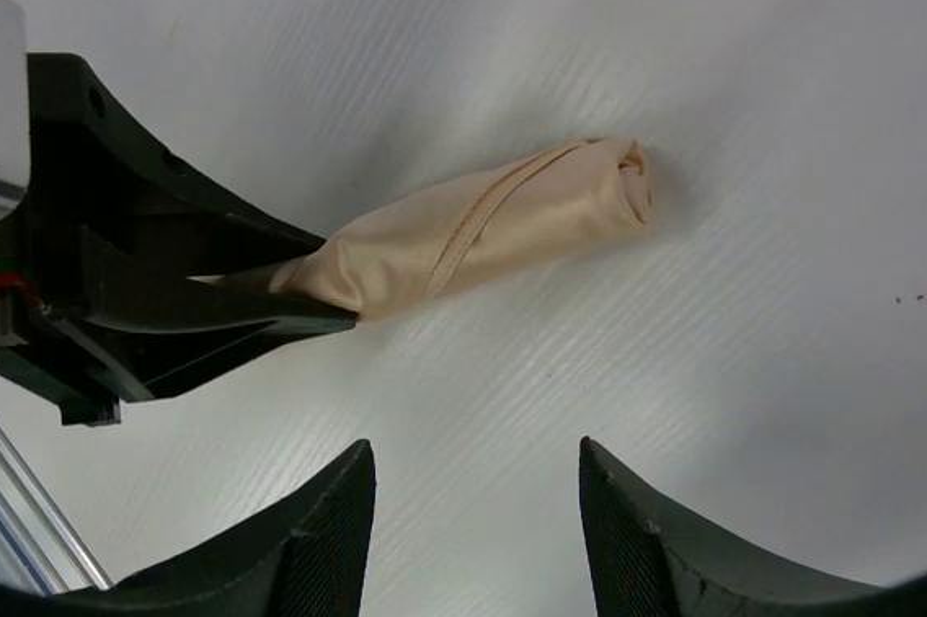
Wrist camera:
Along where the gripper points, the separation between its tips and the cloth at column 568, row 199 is 0.082 meters.
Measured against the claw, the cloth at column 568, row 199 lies right.
